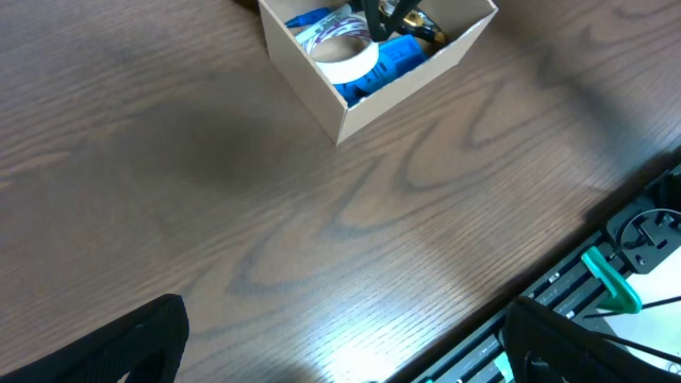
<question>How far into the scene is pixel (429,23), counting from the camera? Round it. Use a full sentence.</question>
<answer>The distance between the camera and pixel (429,23) comes out to 41 cm.</answer>
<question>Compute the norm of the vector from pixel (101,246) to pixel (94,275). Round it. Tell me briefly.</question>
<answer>Between pixel (101,246) and pixel (94,275), the distance is 3 cm.</answer>
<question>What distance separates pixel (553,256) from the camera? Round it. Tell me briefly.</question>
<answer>Looking through the camera, pixel (553,256) is about 39 cm away.</answer>
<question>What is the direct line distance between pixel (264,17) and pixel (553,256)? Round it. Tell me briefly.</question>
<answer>From pixel (264,17) to pixel (553,256) it is 40 cm.</answer>
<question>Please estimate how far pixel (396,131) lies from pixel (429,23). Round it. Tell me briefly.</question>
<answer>distance from pixel (396,131) to pixel (429,23) is roughly 14 cm</answer>
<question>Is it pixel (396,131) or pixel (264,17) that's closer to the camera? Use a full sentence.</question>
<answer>Of pixel (396,131) and pixel (264,17), the lower depth value goes to pixel (264,17).</answer>
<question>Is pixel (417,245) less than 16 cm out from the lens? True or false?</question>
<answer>false</answer>
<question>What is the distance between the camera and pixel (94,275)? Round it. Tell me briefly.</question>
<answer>From the lens, pixel (94,275) is about 34 cm away.</answer>
